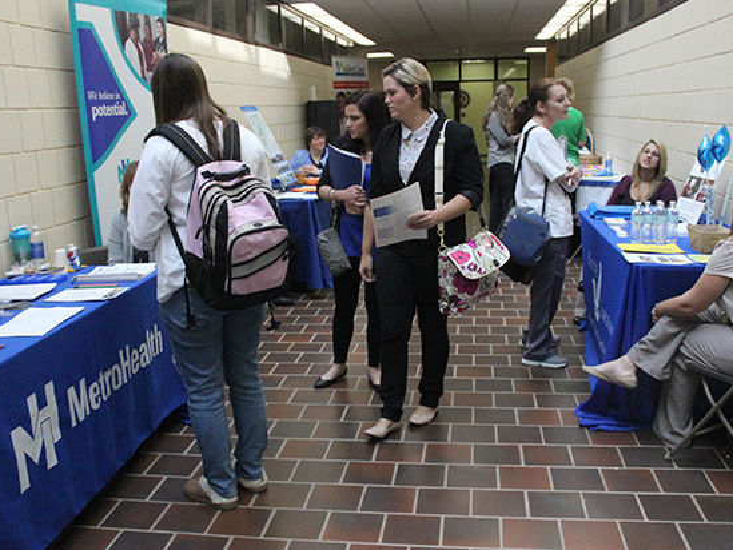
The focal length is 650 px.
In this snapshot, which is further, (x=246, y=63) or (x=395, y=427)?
(x=246, y=63)

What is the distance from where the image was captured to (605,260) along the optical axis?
3406 mm

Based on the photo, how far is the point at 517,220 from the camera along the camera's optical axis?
3.37 m

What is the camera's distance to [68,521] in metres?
2.25

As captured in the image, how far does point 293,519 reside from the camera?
2.35 m

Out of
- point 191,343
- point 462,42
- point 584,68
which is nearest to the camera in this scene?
point 191,343

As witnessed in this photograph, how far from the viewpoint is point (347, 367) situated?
3.78 meters

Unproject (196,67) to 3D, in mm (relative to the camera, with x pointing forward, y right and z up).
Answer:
(2157, -562, 688)

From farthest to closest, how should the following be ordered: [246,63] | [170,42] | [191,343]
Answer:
[246,63]
[170,42]
[191,343]

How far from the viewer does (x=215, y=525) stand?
2343mm

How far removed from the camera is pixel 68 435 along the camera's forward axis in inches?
88.7

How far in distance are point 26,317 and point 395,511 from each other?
1.52 meters

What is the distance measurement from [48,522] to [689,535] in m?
2.13

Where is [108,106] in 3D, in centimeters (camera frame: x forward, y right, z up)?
(359, -142, 93)

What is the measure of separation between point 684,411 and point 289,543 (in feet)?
5.67

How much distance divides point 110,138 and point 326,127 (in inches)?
226

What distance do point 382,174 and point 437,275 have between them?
0.49 metres

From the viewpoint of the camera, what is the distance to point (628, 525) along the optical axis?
224 cm

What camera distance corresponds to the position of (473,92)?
18493 millimetres

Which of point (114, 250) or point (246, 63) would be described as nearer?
point (114, 250)

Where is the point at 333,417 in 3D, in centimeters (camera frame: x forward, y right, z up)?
(316, -16, -69)

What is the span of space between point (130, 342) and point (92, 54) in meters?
1.71

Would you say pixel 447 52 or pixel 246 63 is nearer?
pixel 246 63
